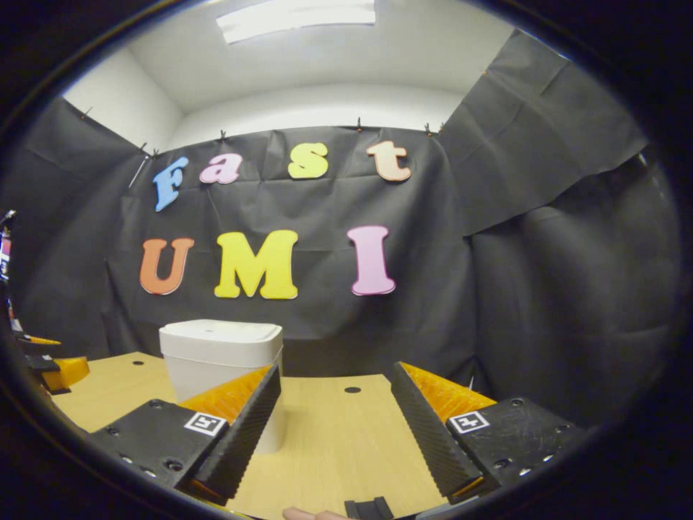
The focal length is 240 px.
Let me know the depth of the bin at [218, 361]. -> 267 millimetres.
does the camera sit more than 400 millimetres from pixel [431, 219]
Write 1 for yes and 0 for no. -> 1
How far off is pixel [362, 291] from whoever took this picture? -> 851 millimetres.
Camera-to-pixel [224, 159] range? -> 1013 millimetres.
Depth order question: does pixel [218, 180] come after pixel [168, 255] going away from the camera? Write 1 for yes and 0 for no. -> 1
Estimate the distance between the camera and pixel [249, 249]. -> 899 millimetres.
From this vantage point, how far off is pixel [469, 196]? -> 842 millimetres.
